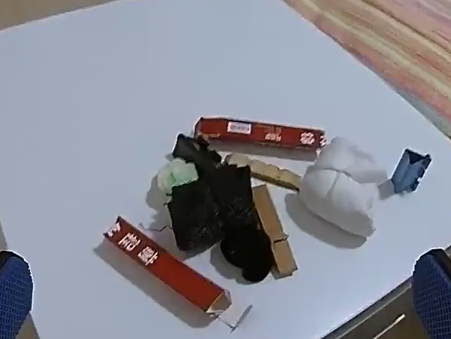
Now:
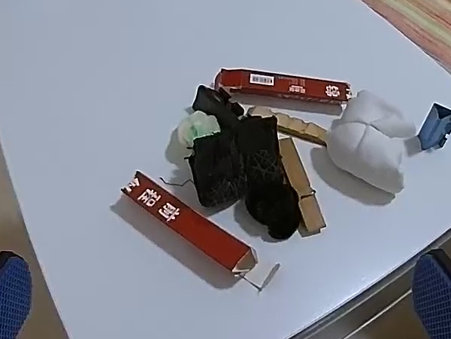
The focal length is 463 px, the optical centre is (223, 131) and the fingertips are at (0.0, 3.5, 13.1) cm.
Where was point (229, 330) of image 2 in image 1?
out of view
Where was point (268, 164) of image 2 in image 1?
[242, 211]
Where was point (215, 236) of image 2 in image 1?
[191, 278]
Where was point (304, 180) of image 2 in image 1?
[276, 225]
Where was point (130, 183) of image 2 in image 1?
[112, 228]
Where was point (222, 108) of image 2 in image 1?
[201, 156]
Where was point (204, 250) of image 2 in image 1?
[180, 292]
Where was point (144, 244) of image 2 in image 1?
[124, 285]
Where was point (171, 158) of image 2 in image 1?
[151, 203]
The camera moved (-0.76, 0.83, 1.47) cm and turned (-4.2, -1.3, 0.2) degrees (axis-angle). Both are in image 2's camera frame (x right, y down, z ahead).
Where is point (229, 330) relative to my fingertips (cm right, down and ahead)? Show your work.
Same point in image 1: out of view, so can't triangulate
Estimated depth: about 21.3 cm
Right of the camera: about 0.3 cm
Down from the camera: about 9.8 cm
From the fingertips = (right, down, depth) - fingertips = (0.3, 9.8, 21.3) - (0.0, 3.5, 13.1) = (0.3, 6.3, 8.2) cm
If I closed now, would that point be between the fingertips? no
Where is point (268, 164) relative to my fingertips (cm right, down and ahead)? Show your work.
Same point in image 1: (242, 211)
Lens distortion: small
Corrected for the turn = (242, 211) rotated by (4.2, 1.3, -0.2) degrees = (253, 176)
Parallax in x = 253 - 268 = -15 px
Pixels from centre = 253 - 223 = 30 px
Depth = (focal length * move right - pixels from centre * move ahead) / parallax = (463 * (-0.76) - 30 * 1.47) / (-15) = (-351.88 - 44.1) / (-15) = -395.98 / (-15) = 26.4 cm
Right of the camera = (x - centre x) * depth / focal length = (268 - 223) * 26.4 / 463 = 2.6 cm
Down from the camera = (y - centre y) * depth / focal length = (164 - 131) * 26.4 / 463 = 1.9 cm
From the fingertips = (right, down, depth) - fingertips = (2.6, 1.9, 26.4) - (0.0, 3.5, 13.1) = (2.6, -1.6, 13.3) cm
If I closed now, would that point be between the fingertips? no
